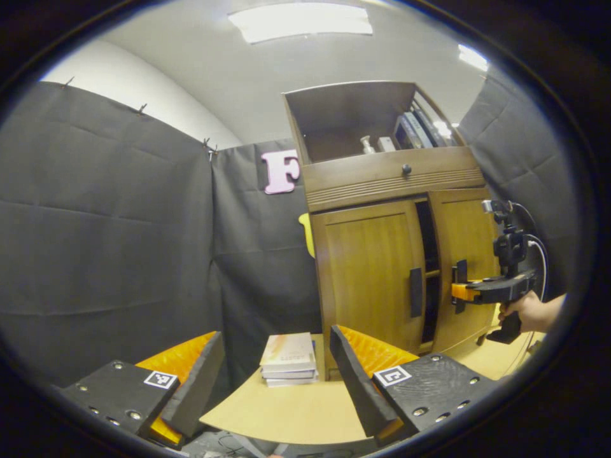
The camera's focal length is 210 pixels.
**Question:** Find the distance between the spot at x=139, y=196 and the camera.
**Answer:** 33.8 cm

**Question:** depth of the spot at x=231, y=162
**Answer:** 49.7 cm

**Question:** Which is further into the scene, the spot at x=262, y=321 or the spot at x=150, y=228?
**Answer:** the spot at x=262, y=321

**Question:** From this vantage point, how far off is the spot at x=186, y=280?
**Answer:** 38.3 cm

